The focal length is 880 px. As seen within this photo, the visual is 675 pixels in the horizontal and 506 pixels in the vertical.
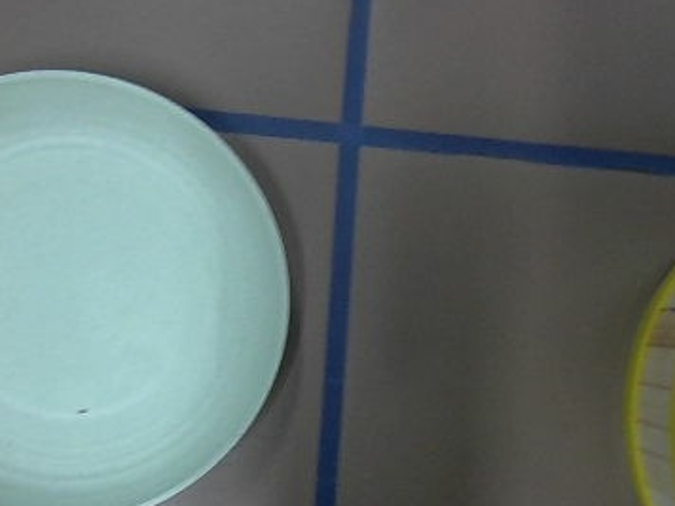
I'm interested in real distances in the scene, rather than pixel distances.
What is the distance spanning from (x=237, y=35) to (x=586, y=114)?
17.2cm

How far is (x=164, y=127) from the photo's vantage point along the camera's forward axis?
40.1 cm

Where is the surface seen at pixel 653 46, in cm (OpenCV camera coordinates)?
(15.5, -10.1, 43.2)

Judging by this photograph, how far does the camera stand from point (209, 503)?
40.8cm

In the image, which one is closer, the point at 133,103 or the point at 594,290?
the point at 133,103

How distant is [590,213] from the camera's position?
1.393 ft

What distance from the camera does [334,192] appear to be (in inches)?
16.54

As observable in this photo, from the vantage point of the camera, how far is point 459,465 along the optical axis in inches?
16.29

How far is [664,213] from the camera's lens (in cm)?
42.6

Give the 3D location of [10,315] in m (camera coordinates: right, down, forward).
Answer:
(-0.151, 0.029, 0.407)

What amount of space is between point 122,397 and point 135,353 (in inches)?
0.83

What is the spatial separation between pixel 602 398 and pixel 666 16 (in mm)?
190

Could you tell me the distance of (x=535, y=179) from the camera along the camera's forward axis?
0.425 meters

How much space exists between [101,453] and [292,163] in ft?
0.532

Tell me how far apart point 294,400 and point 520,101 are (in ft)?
0.592

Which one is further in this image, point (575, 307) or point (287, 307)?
point (575, 307)

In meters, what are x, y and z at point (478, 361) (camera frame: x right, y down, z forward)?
(0.068, 0.052, 0.417)

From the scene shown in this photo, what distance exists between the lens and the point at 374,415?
1.357 ft

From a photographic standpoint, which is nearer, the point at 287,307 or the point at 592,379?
the point at 287,307

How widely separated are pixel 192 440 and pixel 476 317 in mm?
146

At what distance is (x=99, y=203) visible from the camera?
0.411 meters
